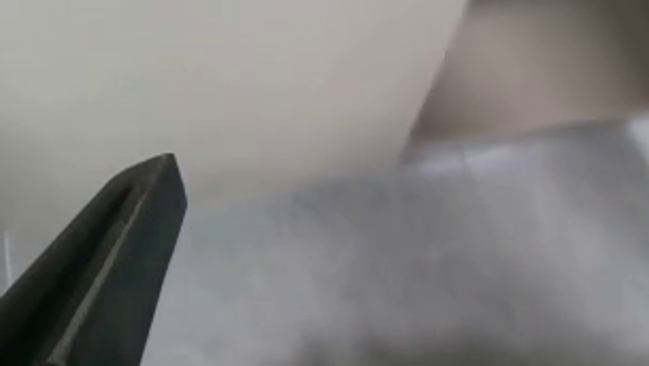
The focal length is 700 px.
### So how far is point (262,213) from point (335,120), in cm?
Estimated: 22.2 centimeters.

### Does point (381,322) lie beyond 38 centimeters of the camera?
yes

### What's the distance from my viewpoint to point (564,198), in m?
It's 0.878 meters away.

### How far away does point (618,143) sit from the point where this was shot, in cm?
Approximately 91.5 centimeters.

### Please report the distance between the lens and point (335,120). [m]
Around 0.630 meters.

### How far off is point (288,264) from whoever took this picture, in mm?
Roughly 801 millimeters from the viewpoint.

